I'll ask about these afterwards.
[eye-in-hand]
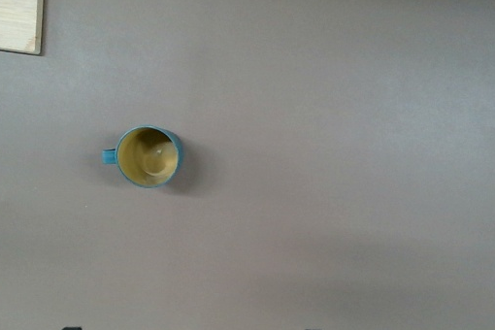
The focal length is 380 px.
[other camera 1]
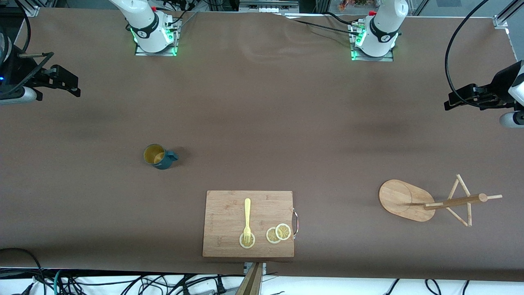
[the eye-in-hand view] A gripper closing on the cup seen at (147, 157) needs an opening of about 9.6 centimetres.
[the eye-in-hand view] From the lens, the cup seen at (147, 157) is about 57.8 centimetres away.
